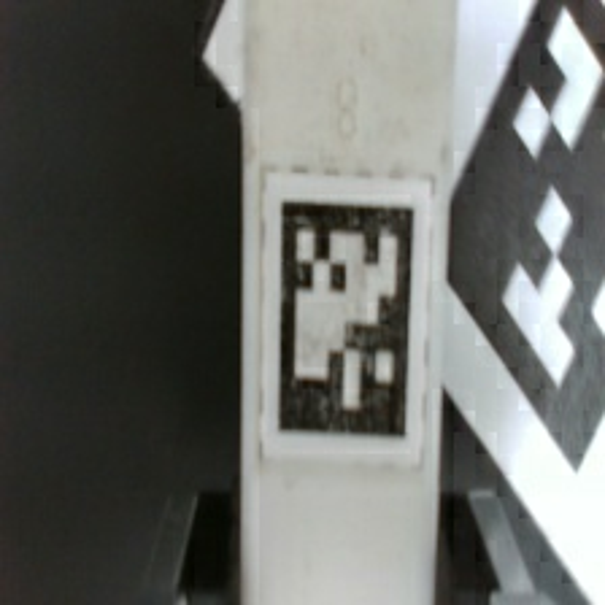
- Work out how far the spot at (193, 430) is from the camera's viewpoint. Give it in cm.
- I'd estimate 9.6 centimeters.
- is the camera less than 23 centimeters away from the spot at (33, 476)
Write 1 for yes and 0 for no.
- 1
- How far does the spot at (212, 419) lie from the point of view of this shot, in cm?
- Its depth is about 9.6 centimeters.
- How far from the camera would you say the spot at (528, 203) is, in cm?
- Approximately 9.8 centimeters.
- Tell me if the spot at (41, 465) is nearer to the camera than 6.6 centimeters. Write 1 for yes and 0 for no.
- 0
- From the spot at (193, 430), how far is the spot at (6, 468), in cm?
- The distance is about 4.1 centimeters.
